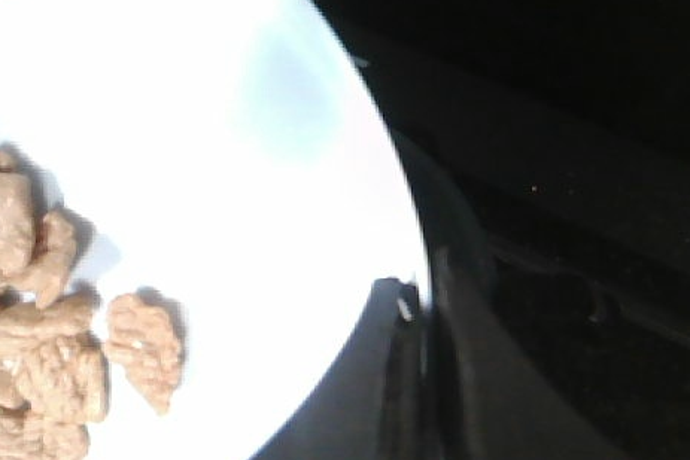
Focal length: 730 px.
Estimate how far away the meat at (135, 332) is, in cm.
14.9
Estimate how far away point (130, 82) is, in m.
0.141
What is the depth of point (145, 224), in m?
0.146
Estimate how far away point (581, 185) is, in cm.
20.4
